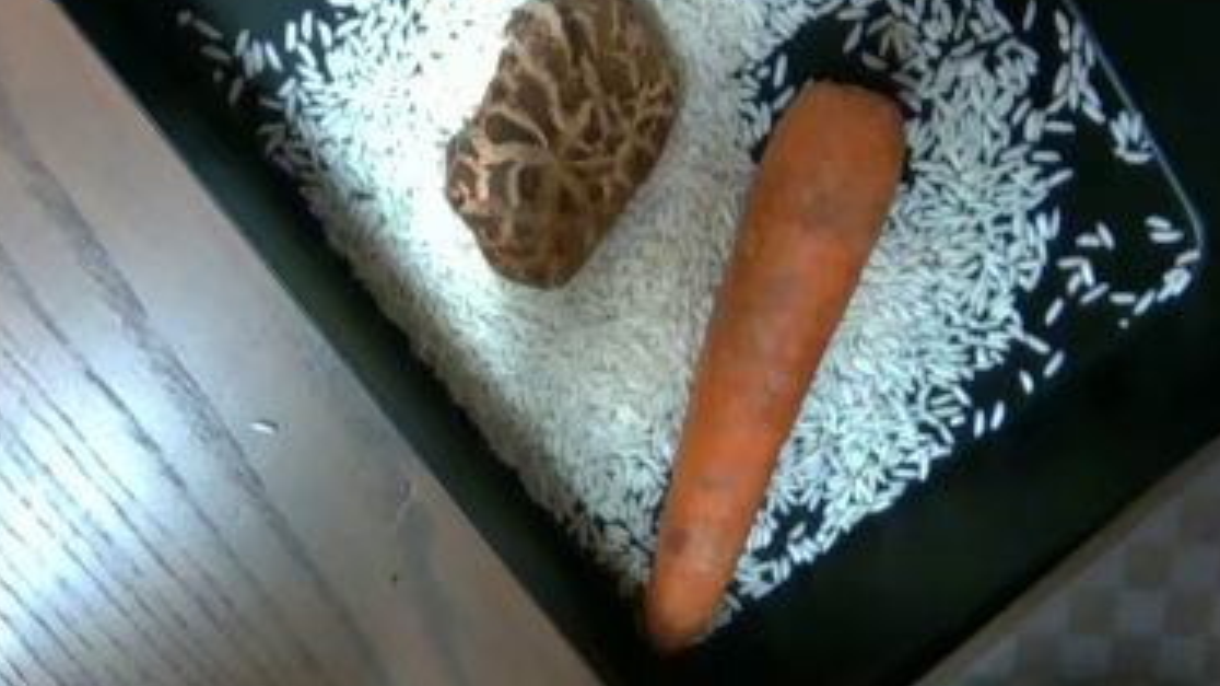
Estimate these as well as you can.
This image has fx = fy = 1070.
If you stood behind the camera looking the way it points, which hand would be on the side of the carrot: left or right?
right
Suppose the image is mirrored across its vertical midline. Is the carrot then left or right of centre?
left
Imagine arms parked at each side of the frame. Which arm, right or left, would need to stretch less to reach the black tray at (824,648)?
right
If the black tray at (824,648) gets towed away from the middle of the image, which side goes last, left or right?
left
